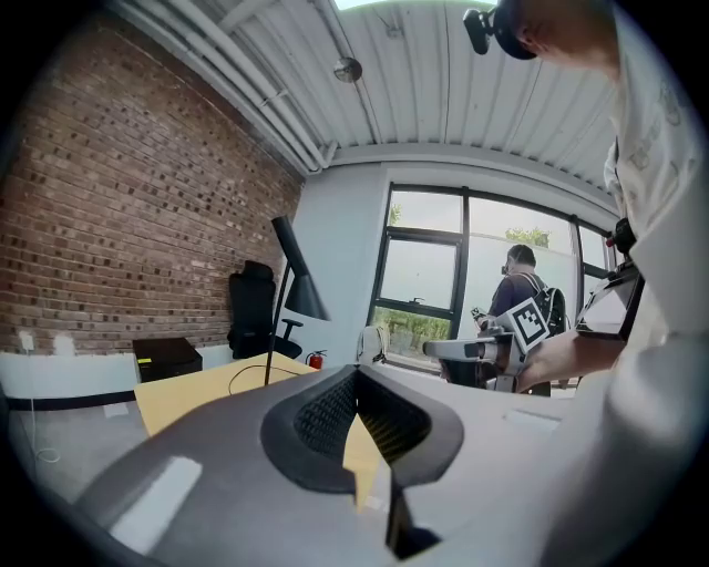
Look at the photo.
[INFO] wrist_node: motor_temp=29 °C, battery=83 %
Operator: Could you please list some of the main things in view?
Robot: There is a brick wall, a black lamp, a yellowish table, a black office chair, large windows and two people.
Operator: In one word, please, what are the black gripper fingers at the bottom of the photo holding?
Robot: Nothing
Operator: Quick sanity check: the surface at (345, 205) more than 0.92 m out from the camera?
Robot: yes
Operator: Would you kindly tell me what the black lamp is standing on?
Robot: The black lamp is on the yellowish table.
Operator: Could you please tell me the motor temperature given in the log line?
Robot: The motor temperature in the log line is 29 °C.
